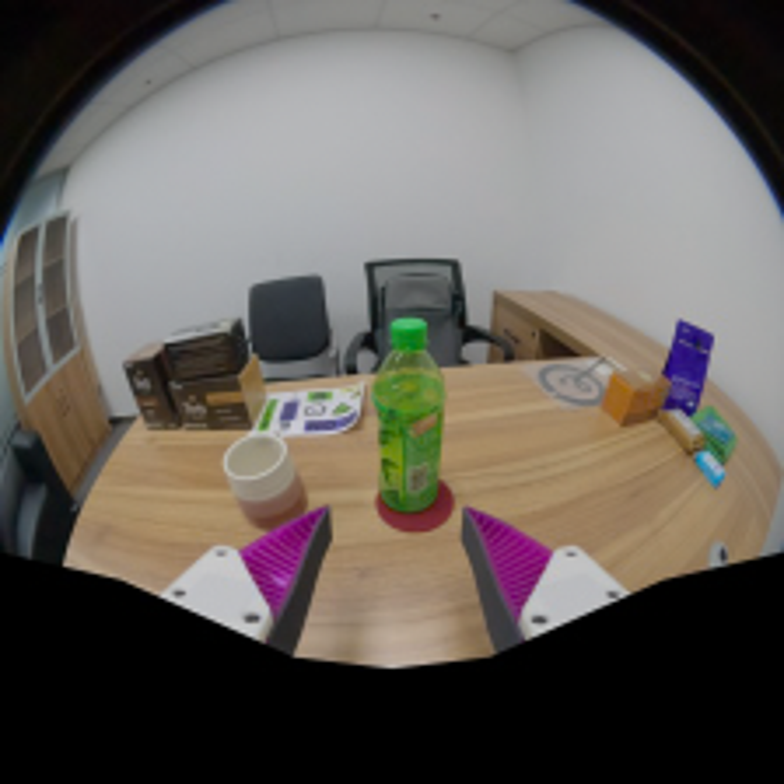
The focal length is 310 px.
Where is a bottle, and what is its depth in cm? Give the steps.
Pixel: (411, 397)
Endpoints: (379, 414), (442, 414)
Size in the image = 442 − 379 = 63 px
Physical size ≈ 5.5 cm
Depth = focal length × physical size ÷ size in the image = 310 × 5.5 ÷ 63 = 27.1 cm
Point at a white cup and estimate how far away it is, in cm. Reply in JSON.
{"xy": [264, 484], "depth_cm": 27.1}
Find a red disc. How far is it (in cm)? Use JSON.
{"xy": [439, 509], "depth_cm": 31.8}
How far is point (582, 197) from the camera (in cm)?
104.0
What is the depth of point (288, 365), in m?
1.657
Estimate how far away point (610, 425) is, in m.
0.423
